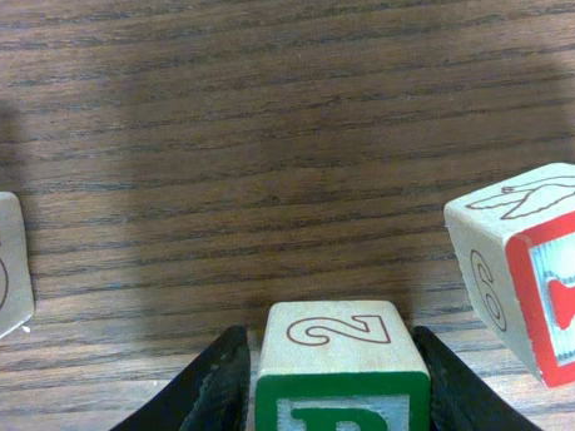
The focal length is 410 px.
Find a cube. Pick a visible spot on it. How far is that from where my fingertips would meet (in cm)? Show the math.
Where the fingertips would meet: at (319, 350), depth ≈ 9.5 cm
Cube: at (343, 375), depth ≈ 6.8 cm
Forward = object depth - fingertip depth = 6.8 - 9.5 = -2.7 cm
Right of the fingertips ≈ 0.4 cm
Down from the fingertips ≈ -0.5 cm
Straight-line distance = sqrt(forward^2 + right^2 + down^2) = sqrt((-2.7)^2 + 0.4^2 + (-0.5)^2) = 2.8 cm
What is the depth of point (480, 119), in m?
0.090
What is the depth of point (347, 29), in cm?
8.6
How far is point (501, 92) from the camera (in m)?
0.089
